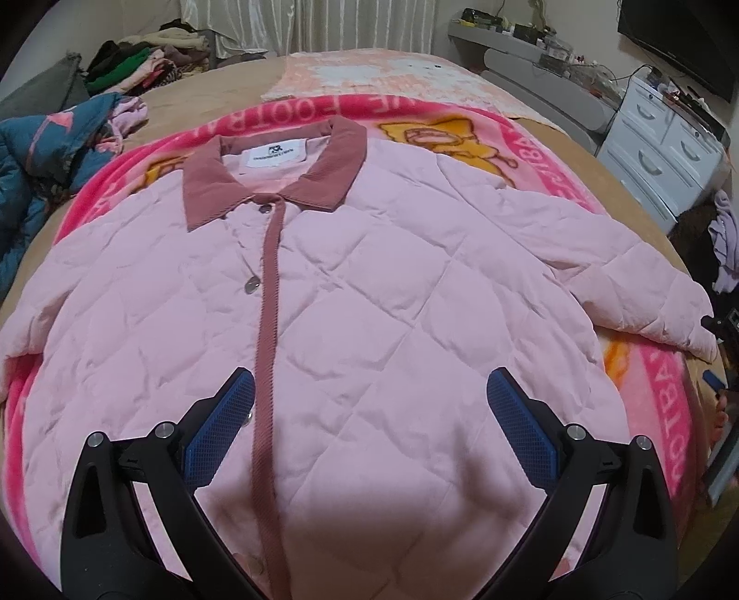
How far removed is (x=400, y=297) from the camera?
0.201m

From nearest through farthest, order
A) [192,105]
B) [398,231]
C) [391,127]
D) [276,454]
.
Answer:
[276,454]
[398,231]
[391,127]
[192,105]

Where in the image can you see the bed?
(614,184)

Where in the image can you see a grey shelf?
(522, 46)

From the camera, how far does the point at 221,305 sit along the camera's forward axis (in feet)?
0.643

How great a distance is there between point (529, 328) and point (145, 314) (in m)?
0.306

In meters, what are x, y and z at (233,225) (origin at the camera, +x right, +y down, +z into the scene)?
(-0.128, -0.065, 0.243)

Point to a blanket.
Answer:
(660, 387)

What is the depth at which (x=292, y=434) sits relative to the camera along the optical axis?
14.5 centimetres

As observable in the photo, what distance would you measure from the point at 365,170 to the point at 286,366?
21.9 centimetres

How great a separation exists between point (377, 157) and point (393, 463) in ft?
0.978

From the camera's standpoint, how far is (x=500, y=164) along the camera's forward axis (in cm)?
36.0

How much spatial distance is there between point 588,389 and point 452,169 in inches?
10.35

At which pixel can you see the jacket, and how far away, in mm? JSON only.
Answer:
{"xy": [369, 295], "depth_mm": 203}

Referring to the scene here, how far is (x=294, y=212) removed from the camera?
255 mm

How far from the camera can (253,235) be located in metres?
0.235

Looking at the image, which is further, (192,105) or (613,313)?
(192,105)

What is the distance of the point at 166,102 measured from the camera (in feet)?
2.273

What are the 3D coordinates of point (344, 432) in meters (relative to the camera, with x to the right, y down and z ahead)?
(-0.014, 0.078, 0.148)

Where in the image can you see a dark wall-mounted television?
(683,41)

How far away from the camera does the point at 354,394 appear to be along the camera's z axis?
161 mm

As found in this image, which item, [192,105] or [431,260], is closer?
[431,260]
